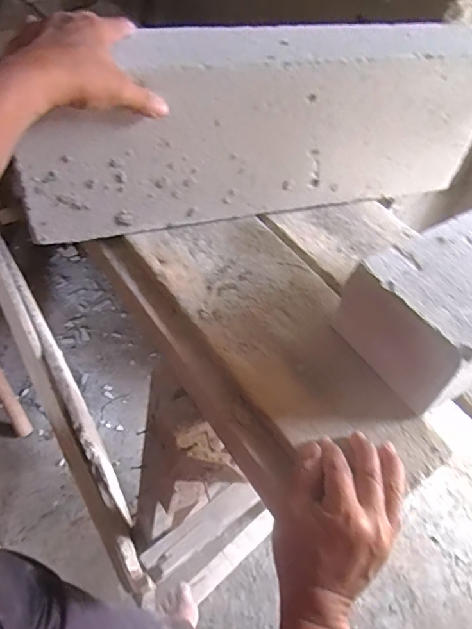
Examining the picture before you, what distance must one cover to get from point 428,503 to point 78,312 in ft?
4.37

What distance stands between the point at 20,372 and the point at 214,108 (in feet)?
4.56

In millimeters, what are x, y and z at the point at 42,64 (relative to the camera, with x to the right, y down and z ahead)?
(-145, -187, 364)

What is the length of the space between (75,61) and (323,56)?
255 mm

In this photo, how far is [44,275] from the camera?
6.198 ft

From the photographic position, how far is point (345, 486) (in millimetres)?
381

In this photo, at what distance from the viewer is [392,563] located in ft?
4.43

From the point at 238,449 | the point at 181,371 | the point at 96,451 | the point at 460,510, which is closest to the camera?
the point at 238,449

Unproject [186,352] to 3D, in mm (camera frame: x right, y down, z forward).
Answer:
(-52, 40, 513)

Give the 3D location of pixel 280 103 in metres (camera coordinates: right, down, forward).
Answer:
(0.047, -0.223, 0.520)

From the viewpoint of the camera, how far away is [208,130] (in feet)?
1.70

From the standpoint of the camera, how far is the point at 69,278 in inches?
74.08

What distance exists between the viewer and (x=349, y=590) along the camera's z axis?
1.201 ft

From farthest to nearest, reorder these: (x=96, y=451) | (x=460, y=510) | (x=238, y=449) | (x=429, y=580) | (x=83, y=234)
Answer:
(x=460, y=510), (x=429, y=580), (x=96, y=451), (x=83, y=234), (x=238, y=449)

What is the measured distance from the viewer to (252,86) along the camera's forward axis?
1.621 feet

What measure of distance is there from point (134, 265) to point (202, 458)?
0.23 m

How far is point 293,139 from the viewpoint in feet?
1.85

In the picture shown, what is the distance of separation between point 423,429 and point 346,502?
0.14 meters

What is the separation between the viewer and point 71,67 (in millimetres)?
383

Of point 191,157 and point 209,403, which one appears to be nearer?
point 209,403

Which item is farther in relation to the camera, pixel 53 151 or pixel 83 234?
pixel 83 234

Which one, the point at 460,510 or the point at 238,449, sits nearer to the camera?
the point at 238,449

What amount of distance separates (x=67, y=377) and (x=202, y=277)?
0.50m
